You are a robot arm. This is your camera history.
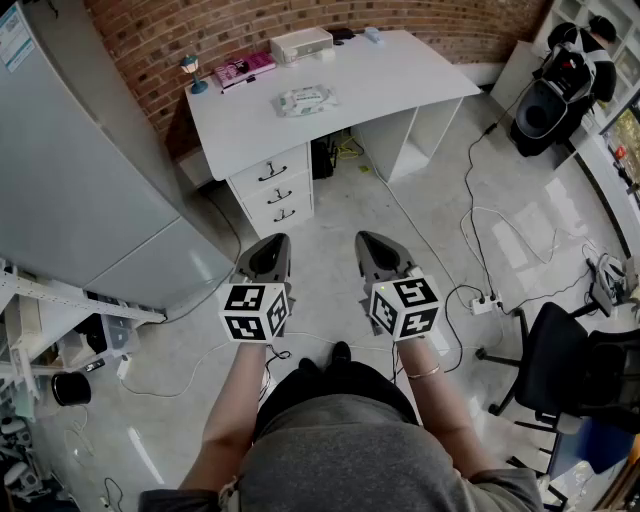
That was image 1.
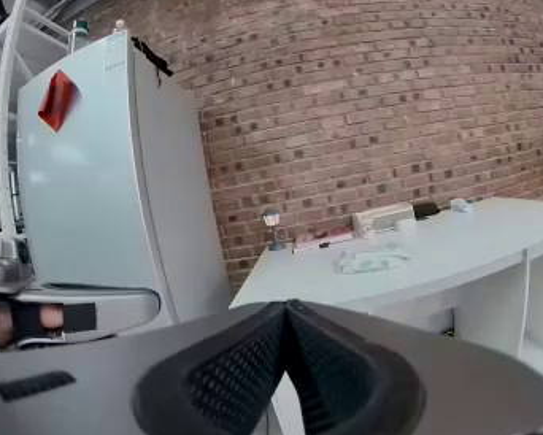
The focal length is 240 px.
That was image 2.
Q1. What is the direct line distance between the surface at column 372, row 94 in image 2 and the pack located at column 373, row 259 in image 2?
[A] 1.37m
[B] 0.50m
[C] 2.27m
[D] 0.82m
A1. D

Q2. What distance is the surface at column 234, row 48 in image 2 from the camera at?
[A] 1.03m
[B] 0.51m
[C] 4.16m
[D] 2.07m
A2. A

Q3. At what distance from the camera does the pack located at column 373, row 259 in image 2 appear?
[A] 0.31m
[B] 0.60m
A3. B

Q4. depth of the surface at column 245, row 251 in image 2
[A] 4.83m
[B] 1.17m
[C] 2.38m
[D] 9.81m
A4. B

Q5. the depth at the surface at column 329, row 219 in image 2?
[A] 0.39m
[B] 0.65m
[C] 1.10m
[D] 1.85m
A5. C

